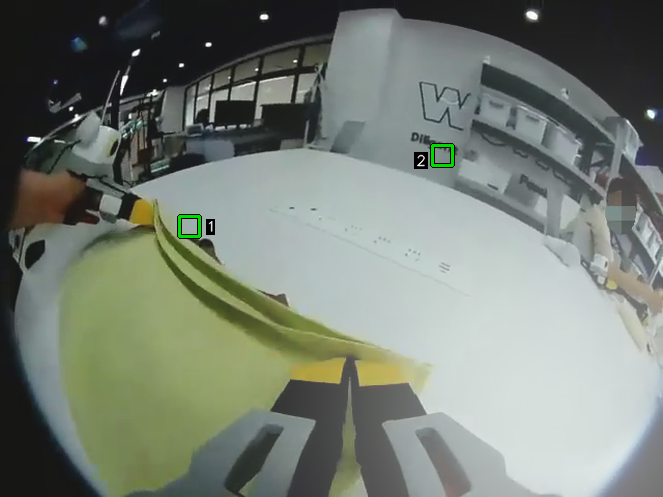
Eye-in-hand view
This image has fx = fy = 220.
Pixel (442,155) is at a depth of 1958 mm.
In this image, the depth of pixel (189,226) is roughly 241 mm.
